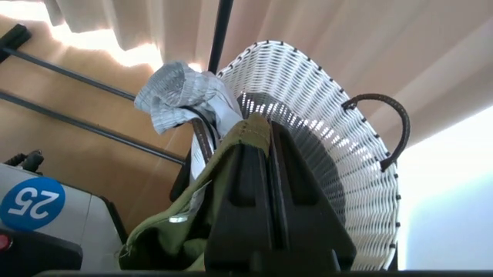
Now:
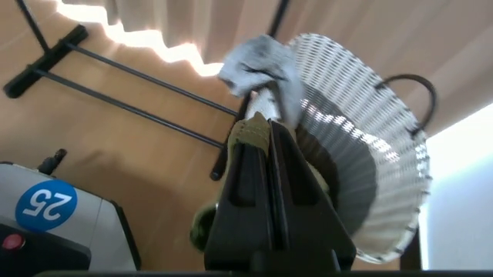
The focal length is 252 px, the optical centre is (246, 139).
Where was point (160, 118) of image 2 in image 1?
[114, 132]
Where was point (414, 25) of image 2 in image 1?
[394, 23]
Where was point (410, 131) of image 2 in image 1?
[380, 162]
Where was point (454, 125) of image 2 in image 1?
[438, 133]
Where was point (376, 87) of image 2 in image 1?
[343, 106]
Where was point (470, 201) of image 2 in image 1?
[451, 218]
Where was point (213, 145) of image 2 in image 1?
[173, 160]
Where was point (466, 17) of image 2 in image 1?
[451, 16]
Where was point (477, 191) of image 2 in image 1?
[459, 208]
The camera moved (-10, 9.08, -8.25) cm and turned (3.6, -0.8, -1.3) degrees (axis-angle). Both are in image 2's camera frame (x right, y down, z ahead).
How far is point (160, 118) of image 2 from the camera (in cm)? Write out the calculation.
Same point in image 1: (114, 132)
Lens distortion: small
With the camera's turn undone = (114, 132) rotated by (-3.6, 0.8, 1.3) degrees = (118, 145)
Disparity in x = 118 − 160 = -42 px
Pixels from centre = 118 − 246 = -128 px
Depth = (focal length × move right − pixels from centre × move ahead) / disparity = (252 × (-10) − (-128) × (-8.25)) / (-42) = (-2520 − 1056) / (-42) = -3576 / (-42) = 85.1 cm
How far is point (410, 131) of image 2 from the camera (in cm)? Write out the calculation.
Same point in image 1: (380, 162)
Lens distortion: small
With the camera's turn undone = (380, 162) rotated by (-3.6, 0.8, 1.3) degrees = (385, 181)
Disparity in y = 181 − 131 = 50 px
Pixels from centre = 181 − 139 = 42 px
Depth = (focal length × move down − pixels from centre × move ahead) / disparity = (252 × 9.08 − 42 × (-8.25)) / 50 = (2288.16 − (-346.5)) / 50 = 2634.66 / 50 = 52.7 cm
